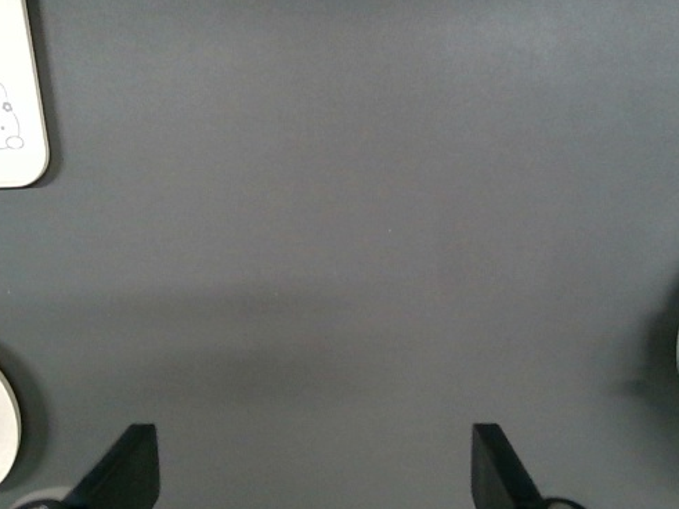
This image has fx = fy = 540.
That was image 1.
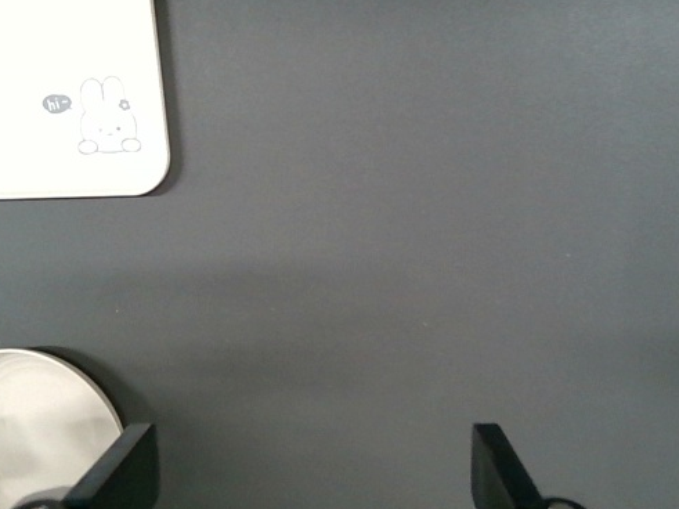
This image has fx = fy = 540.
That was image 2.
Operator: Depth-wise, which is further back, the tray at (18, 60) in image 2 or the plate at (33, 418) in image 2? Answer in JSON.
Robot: {"value": "plate"}
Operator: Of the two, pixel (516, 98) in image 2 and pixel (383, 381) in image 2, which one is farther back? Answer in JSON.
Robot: {"value": "pixel (383, 381) in image 2"}
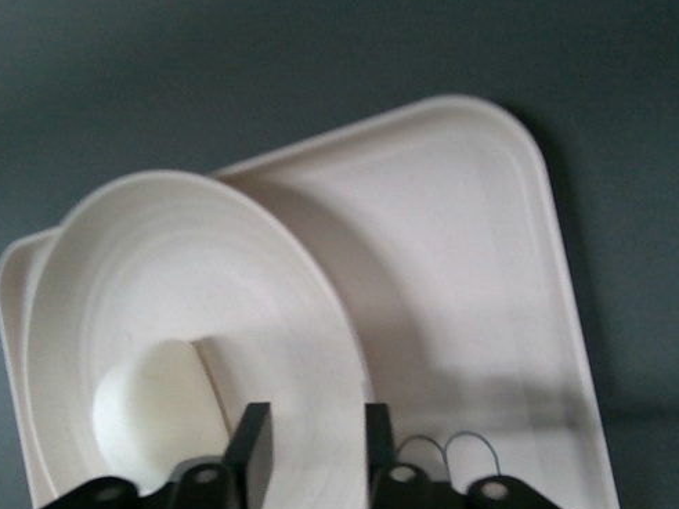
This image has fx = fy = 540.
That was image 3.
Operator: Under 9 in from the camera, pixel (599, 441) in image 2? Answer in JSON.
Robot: {"value": false}
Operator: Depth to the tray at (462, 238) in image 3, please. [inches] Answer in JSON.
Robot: {"value_in": 7.7}
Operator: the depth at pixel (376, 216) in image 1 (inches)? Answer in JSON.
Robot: {"value_in": 19.4}
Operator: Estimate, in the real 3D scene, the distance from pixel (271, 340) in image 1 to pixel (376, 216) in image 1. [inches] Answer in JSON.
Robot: {"value_in": 6.4}
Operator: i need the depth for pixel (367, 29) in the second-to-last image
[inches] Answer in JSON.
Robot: {"value_in": 15.9}
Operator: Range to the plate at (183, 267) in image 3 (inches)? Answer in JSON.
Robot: {"value_in": 10.0}
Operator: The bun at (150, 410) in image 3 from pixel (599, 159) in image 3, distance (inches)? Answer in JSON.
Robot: {"value_in": 7.6}
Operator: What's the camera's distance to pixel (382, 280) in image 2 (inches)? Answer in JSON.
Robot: {"value_in": 17.6}
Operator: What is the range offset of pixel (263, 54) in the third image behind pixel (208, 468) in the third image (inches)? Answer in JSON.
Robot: {"value_in": 4.4}
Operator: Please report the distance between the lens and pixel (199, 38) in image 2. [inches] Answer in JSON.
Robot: {"value_in": 16.7}
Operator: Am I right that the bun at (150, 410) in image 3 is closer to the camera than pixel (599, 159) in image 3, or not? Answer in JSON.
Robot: {"value": false}
